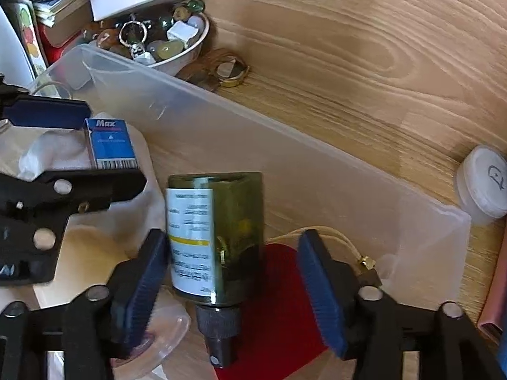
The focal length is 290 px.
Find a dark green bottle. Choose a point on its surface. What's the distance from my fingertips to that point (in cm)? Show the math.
Where the fingertips would meet: pixel (234, 246), depth ≈ 12.9 cm
Dark green bottle: pixel (216, 212), depth ≈ 10.6 cm
Forward = object depth − fingertip depth = 10.6 − 12.9 = -2.3 cm
Right of the fingertips ≈ -0.7 cm
Down from the fingertips ≈ -1.9 cm
Total distance = √(forward² + right² + down²) = √((-2.3)² + (-0.7)² + (-1.9)²) = 3.1 cm
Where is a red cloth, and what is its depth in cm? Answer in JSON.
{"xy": [279, 339], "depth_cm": 11.4}
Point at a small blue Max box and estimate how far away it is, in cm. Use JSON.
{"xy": [111, 148], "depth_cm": 15.9}
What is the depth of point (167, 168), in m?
0.204
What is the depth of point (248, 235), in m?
0.111
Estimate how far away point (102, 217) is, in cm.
14.9
